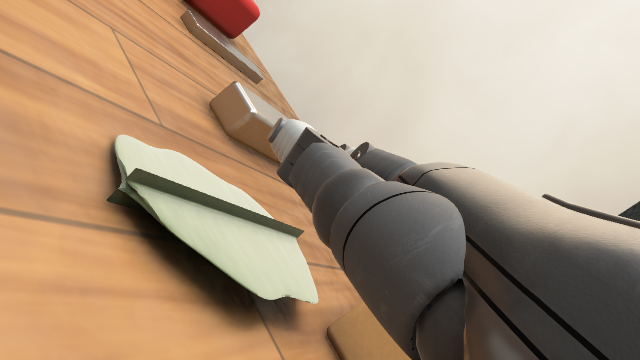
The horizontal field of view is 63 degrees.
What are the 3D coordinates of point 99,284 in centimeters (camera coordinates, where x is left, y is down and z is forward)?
(11.8, 5.6, 28.0)

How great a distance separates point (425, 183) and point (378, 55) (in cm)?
126.0

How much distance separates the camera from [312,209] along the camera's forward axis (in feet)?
0.360

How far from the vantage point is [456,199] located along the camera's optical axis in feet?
0.302

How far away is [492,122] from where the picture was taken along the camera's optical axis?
1174mm

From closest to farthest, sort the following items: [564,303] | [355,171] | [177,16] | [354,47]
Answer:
[564,303] < [355,171] < [177,16] < [354,47]

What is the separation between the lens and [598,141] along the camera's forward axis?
1083 mm

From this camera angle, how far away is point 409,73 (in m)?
1.276

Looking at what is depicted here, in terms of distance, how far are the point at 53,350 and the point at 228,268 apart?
0.140m

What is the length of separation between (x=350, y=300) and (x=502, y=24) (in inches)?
33.81

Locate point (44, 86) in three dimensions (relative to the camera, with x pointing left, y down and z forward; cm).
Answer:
(19.0, -6.5, 36.2)

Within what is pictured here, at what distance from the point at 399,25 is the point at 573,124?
1.567 feet

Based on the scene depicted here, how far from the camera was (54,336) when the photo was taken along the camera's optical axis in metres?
0.234

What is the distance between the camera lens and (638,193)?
1.036 meters

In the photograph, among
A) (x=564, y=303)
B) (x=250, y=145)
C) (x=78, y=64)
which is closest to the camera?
(x=564, y=303)

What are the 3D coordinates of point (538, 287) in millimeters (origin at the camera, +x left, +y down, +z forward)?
(-26, 13, 64)

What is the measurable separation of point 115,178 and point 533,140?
0.981 meters

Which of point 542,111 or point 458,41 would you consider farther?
point 458,41

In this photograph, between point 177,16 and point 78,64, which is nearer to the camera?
point 78,64

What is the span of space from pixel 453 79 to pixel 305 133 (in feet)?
3.824

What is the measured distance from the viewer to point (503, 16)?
121.7 cm

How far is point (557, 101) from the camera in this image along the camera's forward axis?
1131 millimetres

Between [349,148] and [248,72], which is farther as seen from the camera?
[248,72]
